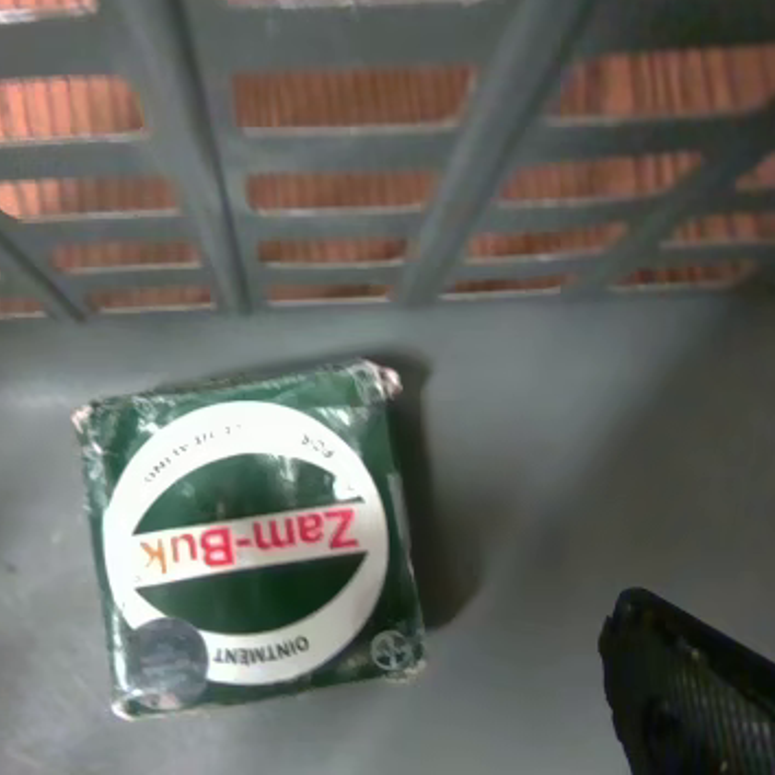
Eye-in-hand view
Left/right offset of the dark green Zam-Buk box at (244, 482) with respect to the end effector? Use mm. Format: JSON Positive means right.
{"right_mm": -7}

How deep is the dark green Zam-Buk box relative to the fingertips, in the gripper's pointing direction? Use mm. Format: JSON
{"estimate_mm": 48}

